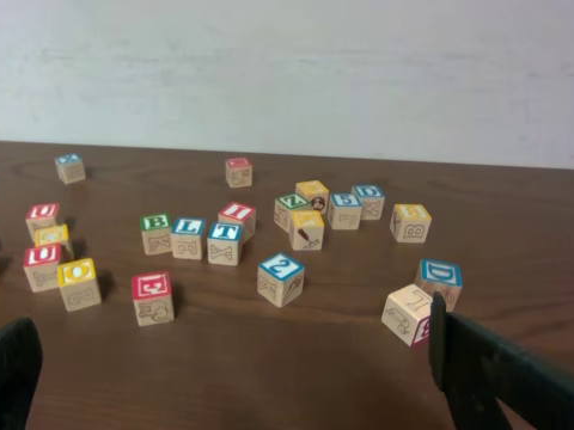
Suppose the robot wants the yellow-faced cube @ (x=409, y=222) dead centre in its view. Should it rotate the camera right or left? right
If the photo were cut vertically halfway between the yellow-faced cube @ (x=409, y=222) and the block @ (x=281, y=270), would the block @ (x=281, y=270) be on the right or left piece? left
